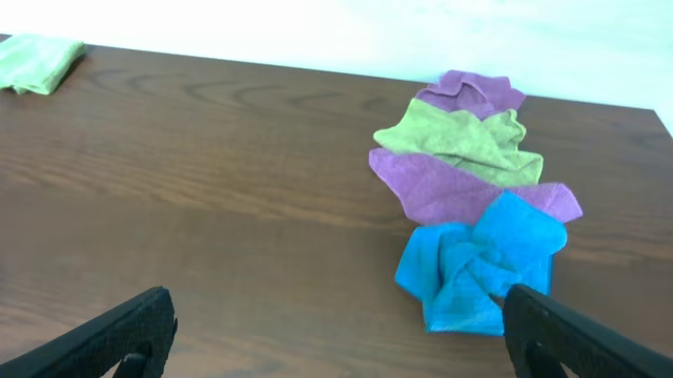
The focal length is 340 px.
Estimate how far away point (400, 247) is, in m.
0.458
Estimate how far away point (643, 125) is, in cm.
62.1
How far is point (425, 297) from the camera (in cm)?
39.5
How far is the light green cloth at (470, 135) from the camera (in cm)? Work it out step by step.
Real size ~ 22.3 cm
Edge pixels: (404, 115), (541, 158)
Size in the image = sqrt((541 - 404)**2 + (158 - 115)**2) = 144 px
Distance = focal length * real size / size in the image = 340 * 22.3 / 144 = 52.7 cm
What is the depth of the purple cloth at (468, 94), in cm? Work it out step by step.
Real size ~ 16.5 cm
Edge pixels: (425, 89), (522, 102)
Size in the image = sqrt((522 - 425)**2 + (102 - 89)**2) = 98 px
Distance = focal length * real size / size in the image = 340 * 16.5 / 98 = 57.2 cm
